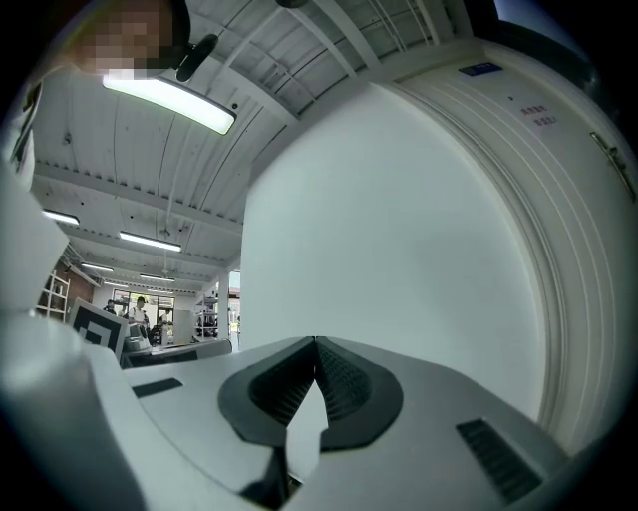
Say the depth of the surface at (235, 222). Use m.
2.813 m

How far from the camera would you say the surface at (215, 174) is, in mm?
1735 mm

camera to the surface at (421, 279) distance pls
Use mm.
403 mm

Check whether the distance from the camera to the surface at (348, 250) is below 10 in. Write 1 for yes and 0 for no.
0

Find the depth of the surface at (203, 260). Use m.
3.888 m

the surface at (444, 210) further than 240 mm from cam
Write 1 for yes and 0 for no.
1

